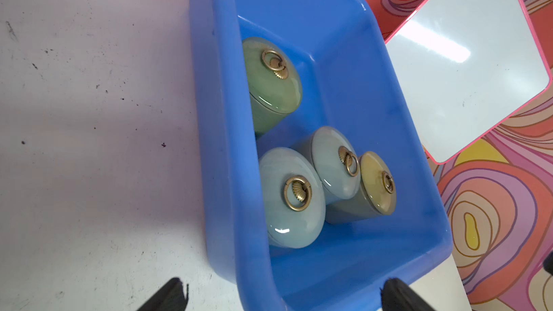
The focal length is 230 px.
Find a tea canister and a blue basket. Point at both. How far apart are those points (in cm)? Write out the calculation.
Tea canister: at (292, 187), depth ≈ 17.8 cm
Blue basket: at (341, 44), depth ≈ 42.2 cm
Gap in the image plane ≈ 24.5 cm
Depth gap = 42.2 − 17.8 = 24.4 cm
Distance = √(gap in the image plane² + depth gap²) = √(24.5² + 24.4²) = 34.6 cm
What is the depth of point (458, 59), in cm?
47.2
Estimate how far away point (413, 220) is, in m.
0.315
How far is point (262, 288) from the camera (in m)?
0.108
